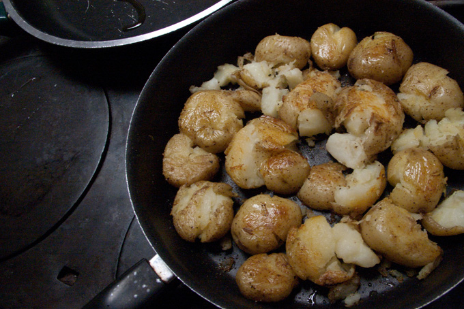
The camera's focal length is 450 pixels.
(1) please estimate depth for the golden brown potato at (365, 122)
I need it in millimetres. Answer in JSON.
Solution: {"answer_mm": 317}
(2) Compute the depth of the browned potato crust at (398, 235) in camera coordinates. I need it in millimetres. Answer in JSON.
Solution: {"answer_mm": 292}
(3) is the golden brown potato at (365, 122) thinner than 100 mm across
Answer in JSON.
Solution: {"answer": true}
